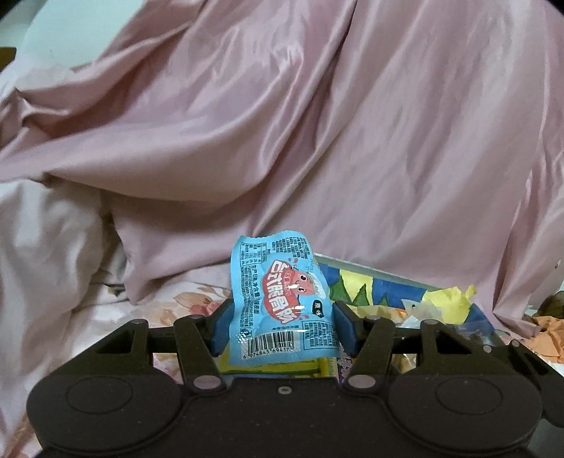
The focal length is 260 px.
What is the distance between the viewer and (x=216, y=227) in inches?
14.12

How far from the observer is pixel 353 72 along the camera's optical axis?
0.934ft

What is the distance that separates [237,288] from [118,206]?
0.194 meters

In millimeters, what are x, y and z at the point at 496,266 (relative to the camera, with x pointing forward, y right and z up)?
(506, 537, -61)

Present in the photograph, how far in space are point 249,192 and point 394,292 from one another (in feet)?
0.871

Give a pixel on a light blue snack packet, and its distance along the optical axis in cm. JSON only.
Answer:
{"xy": [282, 299], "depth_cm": 13.8}

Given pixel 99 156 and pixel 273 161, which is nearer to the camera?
pixel 99 156

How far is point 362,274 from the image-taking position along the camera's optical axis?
1.274 ft

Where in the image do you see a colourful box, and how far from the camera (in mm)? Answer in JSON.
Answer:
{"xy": [381, 289], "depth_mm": 382}

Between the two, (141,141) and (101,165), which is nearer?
(101,165)

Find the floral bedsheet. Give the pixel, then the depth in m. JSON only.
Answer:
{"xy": [183, 299], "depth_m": 0.266}

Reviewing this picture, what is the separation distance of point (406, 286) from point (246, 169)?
0.297m

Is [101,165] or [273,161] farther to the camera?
[273,161]

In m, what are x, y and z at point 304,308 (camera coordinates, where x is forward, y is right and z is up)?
(0.134, 0.010, -0.034)

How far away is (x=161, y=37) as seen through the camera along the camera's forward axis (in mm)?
241

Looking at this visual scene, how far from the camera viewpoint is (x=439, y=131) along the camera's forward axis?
37.5 cm

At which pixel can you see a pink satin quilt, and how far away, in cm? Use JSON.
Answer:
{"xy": [317, 123], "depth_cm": 32.2}

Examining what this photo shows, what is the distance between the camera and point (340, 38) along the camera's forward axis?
27.6 centimetres

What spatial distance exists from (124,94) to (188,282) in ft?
0.962

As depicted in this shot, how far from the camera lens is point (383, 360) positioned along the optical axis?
2.65 inches

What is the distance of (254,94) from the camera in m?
0.278
